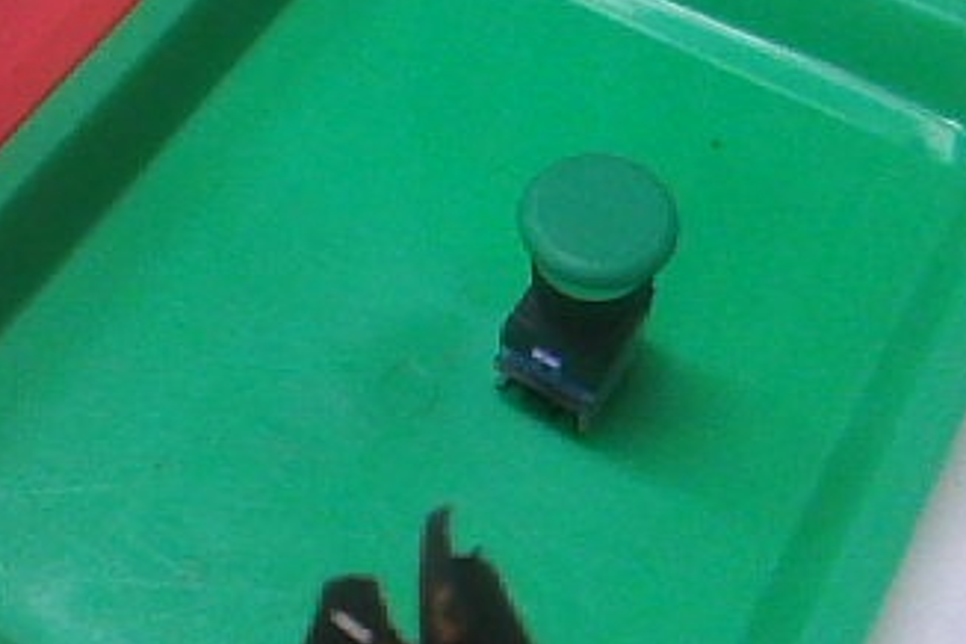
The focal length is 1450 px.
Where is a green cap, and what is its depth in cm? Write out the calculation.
Position in the image: (595, 211)
Edge pixels: (532, 259), (669, 190)
Size in pixels = √((669 − 532)² + (259 − 190)²) = 153 px
Physical size ≈ 3.8 cm
Depth = focal length × physical size / size in pixels = 1450 × 3.8 / 153 = 36.0 cm
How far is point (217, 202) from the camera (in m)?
0.433
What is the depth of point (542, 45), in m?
0.470
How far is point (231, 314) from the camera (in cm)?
41.2
